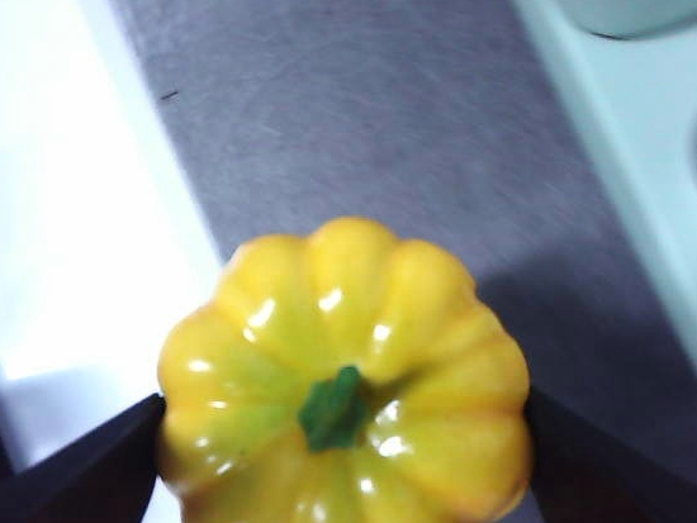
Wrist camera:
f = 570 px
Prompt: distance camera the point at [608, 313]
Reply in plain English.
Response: About 22.0 centimeters from the camera.

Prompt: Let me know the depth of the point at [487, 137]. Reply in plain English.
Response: 23.1 centimeters, roughly.

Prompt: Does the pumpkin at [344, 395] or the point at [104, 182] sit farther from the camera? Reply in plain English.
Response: The point at [104, 182] is further.

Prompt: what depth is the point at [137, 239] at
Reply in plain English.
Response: I'd say 25.3 centimeters.

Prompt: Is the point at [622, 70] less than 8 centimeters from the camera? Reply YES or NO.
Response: NO

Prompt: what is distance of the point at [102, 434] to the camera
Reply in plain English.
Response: Roughly 10.0 centimeters from the viewpoint.

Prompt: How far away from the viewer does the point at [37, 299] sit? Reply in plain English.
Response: Depth: 25.8 centimeters.

